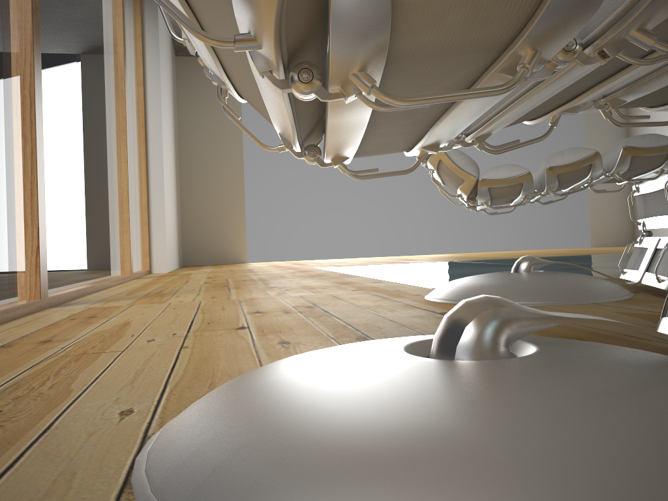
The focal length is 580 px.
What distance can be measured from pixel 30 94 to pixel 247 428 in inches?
68.5

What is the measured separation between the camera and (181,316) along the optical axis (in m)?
1.42

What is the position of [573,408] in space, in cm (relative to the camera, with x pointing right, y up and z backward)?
(14, -11, -35)

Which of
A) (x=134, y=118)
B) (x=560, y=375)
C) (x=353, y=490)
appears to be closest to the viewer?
(x=353, y=490)

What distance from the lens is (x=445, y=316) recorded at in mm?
497

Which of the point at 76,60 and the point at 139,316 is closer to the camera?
the point at 139,316

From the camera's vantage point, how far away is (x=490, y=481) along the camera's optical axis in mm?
286

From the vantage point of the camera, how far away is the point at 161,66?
479 cm

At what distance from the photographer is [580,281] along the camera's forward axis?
1438 mm

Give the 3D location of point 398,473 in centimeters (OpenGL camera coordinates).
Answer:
(3, -13, -30)

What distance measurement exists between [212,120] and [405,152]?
6387mm

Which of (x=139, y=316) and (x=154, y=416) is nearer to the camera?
(x=154, y=416)

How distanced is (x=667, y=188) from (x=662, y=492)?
50.4 inches

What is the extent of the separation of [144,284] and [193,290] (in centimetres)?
73

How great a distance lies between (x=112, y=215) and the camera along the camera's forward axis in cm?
315

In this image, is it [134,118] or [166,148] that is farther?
[166,148]

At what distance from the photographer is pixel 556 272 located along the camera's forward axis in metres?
1.56

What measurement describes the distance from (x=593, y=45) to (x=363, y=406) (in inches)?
10.4

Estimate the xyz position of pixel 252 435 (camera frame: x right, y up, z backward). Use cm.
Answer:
(-5, -13, -37)

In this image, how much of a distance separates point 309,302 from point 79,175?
1.32m

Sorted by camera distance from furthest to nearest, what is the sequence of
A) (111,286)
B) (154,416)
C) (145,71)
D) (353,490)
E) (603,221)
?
(603,221) > (145,71) > (111,286) > (154,416) > (353,490)

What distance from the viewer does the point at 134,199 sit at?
3992 mm

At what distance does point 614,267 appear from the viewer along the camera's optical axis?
2.82m
